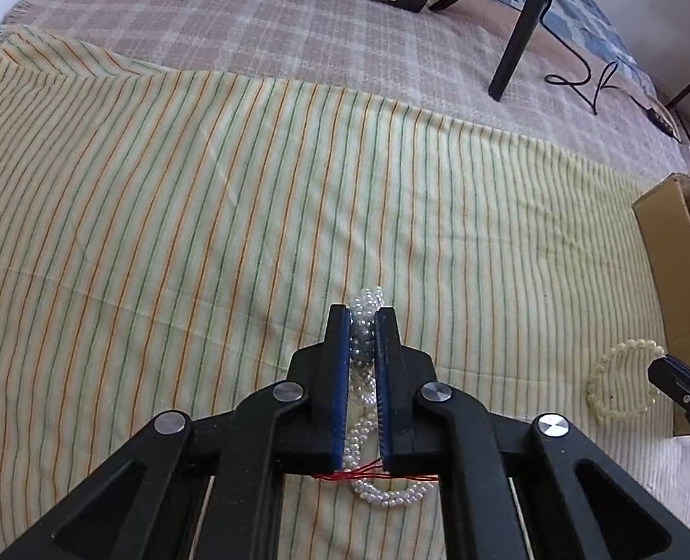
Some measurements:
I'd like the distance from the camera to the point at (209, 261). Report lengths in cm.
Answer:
18.3
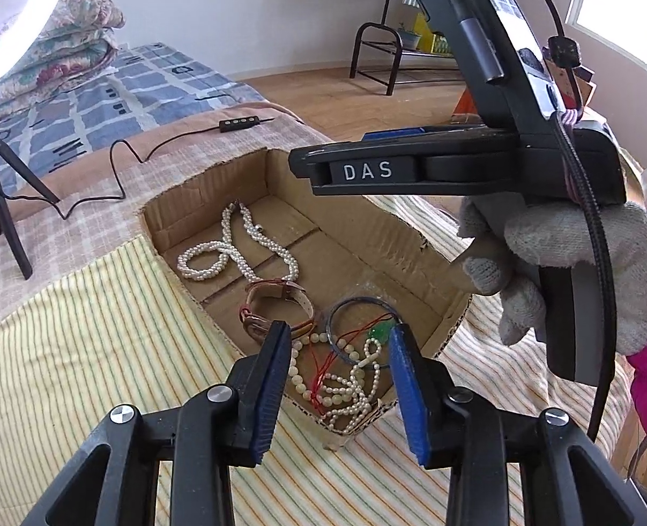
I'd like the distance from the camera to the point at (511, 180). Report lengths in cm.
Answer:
9.5
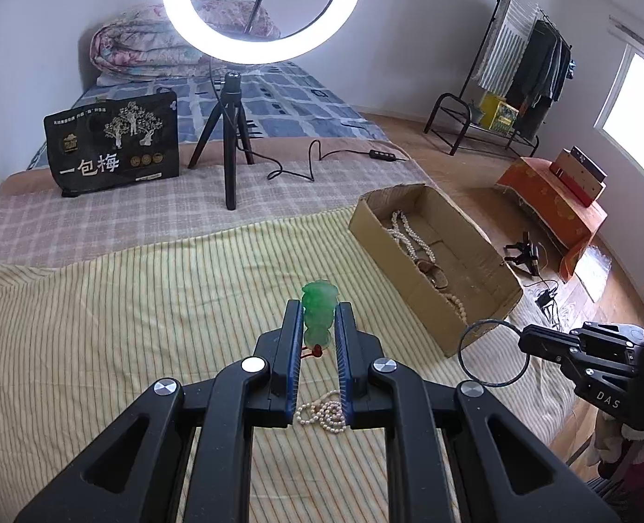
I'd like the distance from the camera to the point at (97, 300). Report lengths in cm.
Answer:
25.6
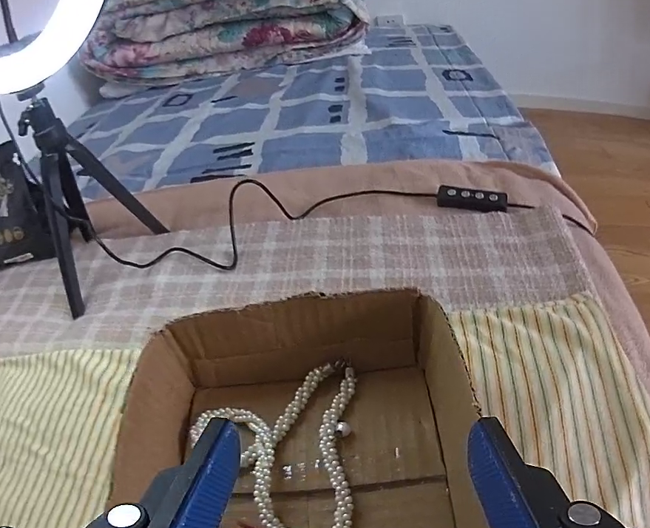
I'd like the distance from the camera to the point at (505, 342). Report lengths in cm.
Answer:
28.6
